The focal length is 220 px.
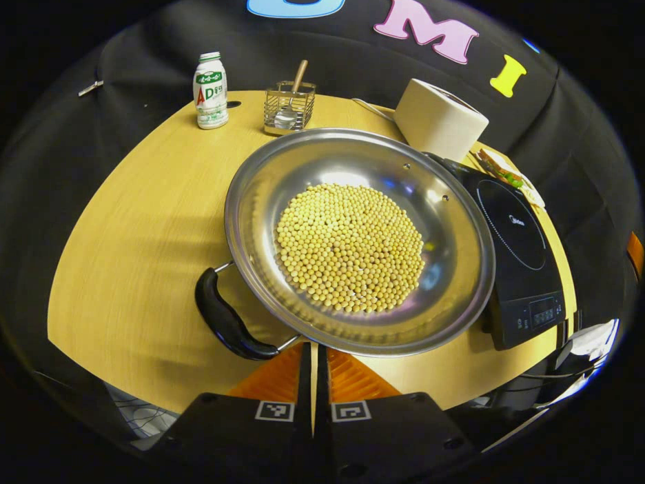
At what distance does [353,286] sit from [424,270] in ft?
0.283

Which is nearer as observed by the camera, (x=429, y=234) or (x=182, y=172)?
(x=429, y=234)

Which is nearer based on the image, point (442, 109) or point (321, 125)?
point (442, 109)

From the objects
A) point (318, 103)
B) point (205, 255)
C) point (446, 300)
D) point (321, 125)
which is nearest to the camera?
point (446, 300)

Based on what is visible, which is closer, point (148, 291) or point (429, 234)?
point (148, 291)

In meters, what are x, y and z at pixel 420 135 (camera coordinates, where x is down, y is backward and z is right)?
(-0.245, -0.372, 0.197)

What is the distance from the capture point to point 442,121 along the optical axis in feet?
1.003

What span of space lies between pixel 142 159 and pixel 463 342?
23.03 inches

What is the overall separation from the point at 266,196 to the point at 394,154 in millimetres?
166

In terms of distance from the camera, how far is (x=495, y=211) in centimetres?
26.6

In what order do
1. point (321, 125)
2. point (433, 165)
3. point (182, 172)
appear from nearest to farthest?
point (433, 165) → point (182, 172) → point (321, 125)

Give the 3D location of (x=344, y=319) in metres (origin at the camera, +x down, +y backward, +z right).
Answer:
(0.075, -0.179, 0.019)

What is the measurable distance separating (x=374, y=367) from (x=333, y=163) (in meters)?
0.255

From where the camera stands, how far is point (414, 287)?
0.210 metres

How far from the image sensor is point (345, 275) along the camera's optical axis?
0.206m

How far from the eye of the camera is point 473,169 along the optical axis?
12.82 inches

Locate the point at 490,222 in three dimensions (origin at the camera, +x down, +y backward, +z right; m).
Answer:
(-0.032, -0.246, 0.235)

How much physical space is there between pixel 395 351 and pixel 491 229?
0.239 m

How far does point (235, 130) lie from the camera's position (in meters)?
0.357

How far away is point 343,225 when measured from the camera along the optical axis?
0.235m

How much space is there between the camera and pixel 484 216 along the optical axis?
0.249 metres

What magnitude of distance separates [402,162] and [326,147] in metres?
0.097

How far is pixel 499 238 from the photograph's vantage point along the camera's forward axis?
234 millimetres
